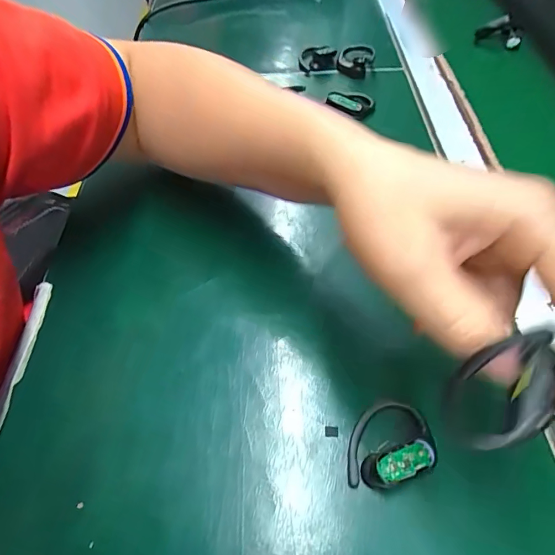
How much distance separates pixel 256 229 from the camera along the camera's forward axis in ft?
1.107

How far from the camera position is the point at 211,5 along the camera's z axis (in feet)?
1.823

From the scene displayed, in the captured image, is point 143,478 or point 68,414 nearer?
point 143,478

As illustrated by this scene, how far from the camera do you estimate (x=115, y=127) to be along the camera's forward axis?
0.261m

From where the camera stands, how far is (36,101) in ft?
0.717

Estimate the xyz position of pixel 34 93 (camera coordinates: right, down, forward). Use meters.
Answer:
(-0.125, -0.095, 0.217)

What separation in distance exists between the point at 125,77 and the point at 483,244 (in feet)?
0.764

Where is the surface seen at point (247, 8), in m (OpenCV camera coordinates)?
(-0.040, -0.356, 0.556)

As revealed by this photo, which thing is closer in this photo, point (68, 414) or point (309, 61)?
point (68, 414)

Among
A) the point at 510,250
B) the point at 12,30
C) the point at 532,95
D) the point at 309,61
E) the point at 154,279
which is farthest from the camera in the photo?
the point at 532,95

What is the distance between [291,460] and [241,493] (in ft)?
0.094

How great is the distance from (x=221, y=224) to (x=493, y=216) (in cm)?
23.4

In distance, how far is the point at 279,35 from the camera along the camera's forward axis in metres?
0.553

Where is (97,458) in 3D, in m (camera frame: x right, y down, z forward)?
(-0.093, 0.094, 0.217)

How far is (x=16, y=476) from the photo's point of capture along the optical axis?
0.212 m

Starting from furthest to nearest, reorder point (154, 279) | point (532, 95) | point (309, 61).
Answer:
point (532, 95) → point (309, 61) → point (154, 279)

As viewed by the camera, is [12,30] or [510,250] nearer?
[510,250]

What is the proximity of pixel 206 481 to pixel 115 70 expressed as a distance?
0.241m

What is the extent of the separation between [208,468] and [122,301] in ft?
0.410

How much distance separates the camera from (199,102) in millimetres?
240

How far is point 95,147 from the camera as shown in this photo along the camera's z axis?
25.3cm

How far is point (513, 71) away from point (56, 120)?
0.537 meters

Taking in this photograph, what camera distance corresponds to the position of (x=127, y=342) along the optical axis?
0.842 feet
